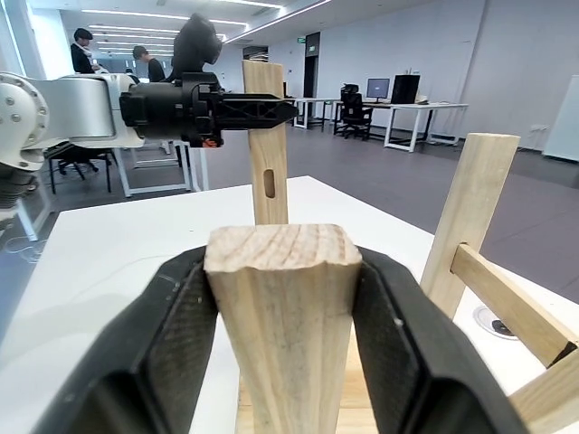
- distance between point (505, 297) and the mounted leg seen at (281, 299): 16 cm
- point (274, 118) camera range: 25 cm
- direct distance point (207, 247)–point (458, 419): 7 cm
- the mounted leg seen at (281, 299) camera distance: 8 cm
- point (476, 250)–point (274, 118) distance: 19 cm
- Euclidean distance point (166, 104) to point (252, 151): 8 cm
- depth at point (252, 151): 26 cm
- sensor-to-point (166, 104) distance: 24 cm
